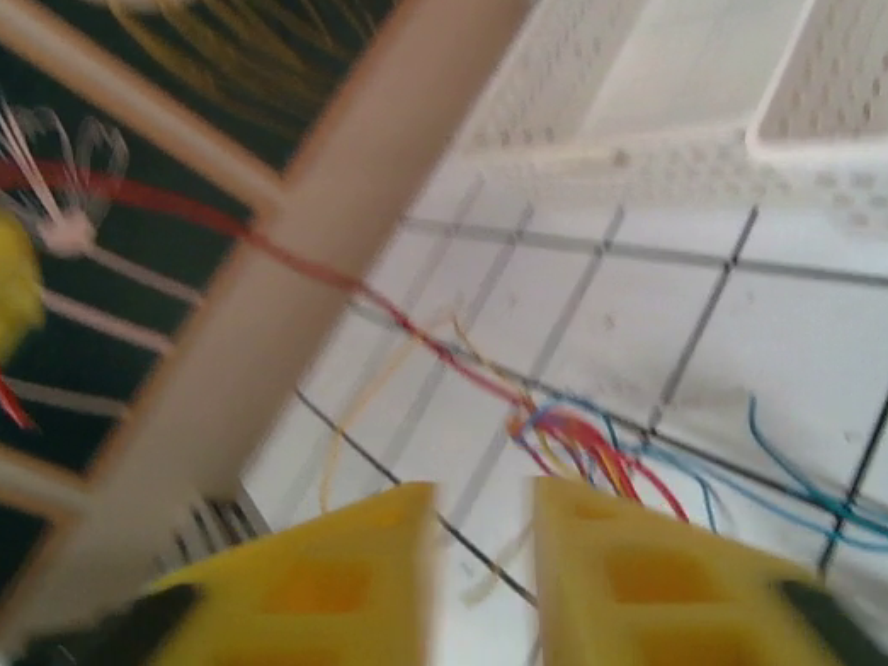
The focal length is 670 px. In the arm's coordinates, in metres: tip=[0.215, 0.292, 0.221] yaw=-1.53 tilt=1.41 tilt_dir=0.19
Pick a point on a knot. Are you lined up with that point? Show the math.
Knot: pixel (599, 447)
Spot straight below the gripper: below the image
Error right in the image ≈ -0.099 m
Error up in the image ≈ 0.158 m
Image right, in the arm's axes = (cos(yaw), sin(yaw)) = (cos(-1.53), sin(-1.53)) = (0.041, -0.999)
Image up, in the arm's axes = (-sin(yaw), cos(yaw)) = (0.999, 0.041)
Move = error right × image right + error up × image up = -0.099 × (0.041, -0.999) + 0.158 × (0.999, 0.041) = (0.154, 0.105) m
Target = tip + move = (0.215, 0.292) + (0.154, 0.105) = (0.369, 0.397) m
Distance to move = √(0.154² + 0.105²) = 0.186 m
Lined up (within 0.02 m)? 0.186 ≥ 0.02, so no
